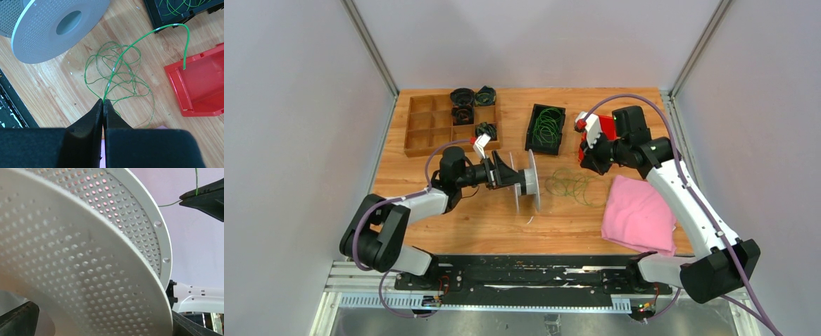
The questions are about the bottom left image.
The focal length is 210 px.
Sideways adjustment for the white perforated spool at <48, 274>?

Left by 0.023 m

